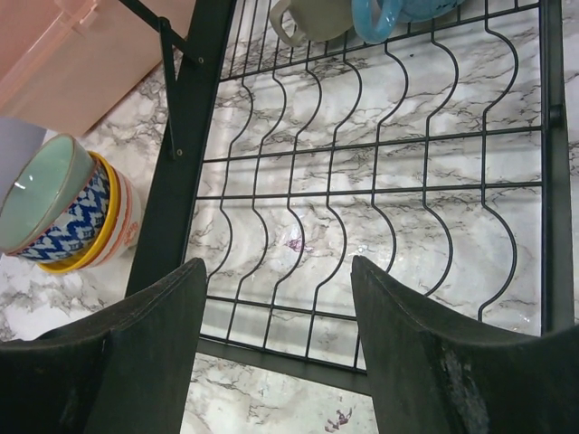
Identify which of the yellow bowl seen at 75,262 and the blue dotted mug seen at 403,15 is farther from the gripper's fingertips.
yellow bowl

Is the blue dotted mug seen at 403,15 found to the left or right of the mint green bowl seen at 42,183 in this wrist-cam image?
right

Determine whether the gripper fingers lie to the left or right of the dish rack seen at 411,153 in image coordinates.
left

Which vertical direction in the frame gets the yellow bowl seen at 75,262 over to the mint green bowl seen at 42,183?
up

Answer up or down. In the frame, which way is the dish rack seen at 411,153 from the yellow bowl seen at 75,262?
up

